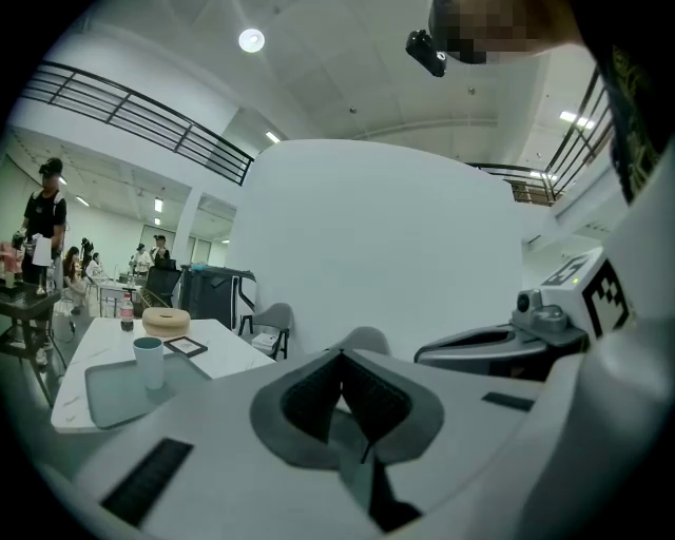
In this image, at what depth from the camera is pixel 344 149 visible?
1665 mm

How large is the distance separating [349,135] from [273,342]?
6.111m

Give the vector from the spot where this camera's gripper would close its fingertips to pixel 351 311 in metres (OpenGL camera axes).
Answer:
(0.103, -0.284, -1.207)

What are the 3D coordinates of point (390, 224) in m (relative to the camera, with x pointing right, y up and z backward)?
(0.437, 0.400, -1.270)

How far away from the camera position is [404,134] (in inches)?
150.00

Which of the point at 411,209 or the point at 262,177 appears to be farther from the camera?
the point at 262,177

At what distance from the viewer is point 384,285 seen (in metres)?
1.223

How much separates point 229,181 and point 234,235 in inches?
45.73

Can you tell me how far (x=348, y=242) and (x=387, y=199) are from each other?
518mm

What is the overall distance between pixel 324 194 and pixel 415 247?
3.729 ft

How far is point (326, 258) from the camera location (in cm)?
151.6

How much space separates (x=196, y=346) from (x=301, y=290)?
1.154m

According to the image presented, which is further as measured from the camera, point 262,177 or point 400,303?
point 262,177

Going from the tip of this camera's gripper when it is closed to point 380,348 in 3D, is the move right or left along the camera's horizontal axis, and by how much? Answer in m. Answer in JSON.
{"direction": "right", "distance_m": 0.295}

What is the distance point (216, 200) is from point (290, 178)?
171.8 cm

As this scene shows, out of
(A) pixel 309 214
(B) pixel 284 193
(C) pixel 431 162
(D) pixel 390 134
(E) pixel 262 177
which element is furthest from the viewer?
(D) pixel 390 134

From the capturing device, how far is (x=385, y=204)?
1317 mm

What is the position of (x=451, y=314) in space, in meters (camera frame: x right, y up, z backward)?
(0.794, -0.302, -0.961)

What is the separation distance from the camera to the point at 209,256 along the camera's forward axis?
6146 mm

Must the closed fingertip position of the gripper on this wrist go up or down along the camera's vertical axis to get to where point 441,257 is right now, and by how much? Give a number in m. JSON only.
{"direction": "up", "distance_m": 0.156}

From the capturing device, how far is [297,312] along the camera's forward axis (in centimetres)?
158.0

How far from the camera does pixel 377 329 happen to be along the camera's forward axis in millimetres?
1188

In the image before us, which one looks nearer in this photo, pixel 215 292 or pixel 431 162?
pixel 431 162

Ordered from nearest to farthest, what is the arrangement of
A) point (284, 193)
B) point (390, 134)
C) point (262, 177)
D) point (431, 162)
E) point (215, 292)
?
point (431, 162)
point (215, 292)
point (284, 193)
point (262, 177)
point (390, 134)

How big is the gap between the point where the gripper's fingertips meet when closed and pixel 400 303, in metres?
1.147

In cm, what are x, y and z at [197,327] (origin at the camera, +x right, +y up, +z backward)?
(-73.3, -29.1, -64.7)

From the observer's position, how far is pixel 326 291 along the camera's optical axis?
146.0 cm
